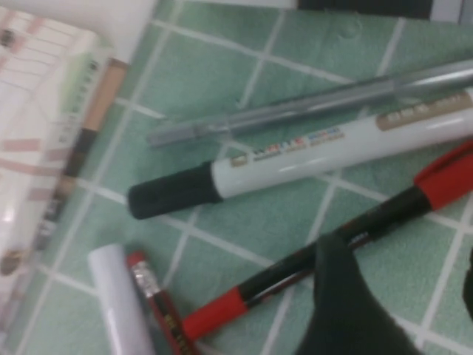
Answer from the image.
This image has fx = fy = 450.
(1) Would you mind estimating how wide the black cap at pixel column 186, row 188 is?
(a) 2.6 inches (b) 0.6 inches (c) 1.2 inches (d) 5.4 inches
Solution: (b) 0.6 inches
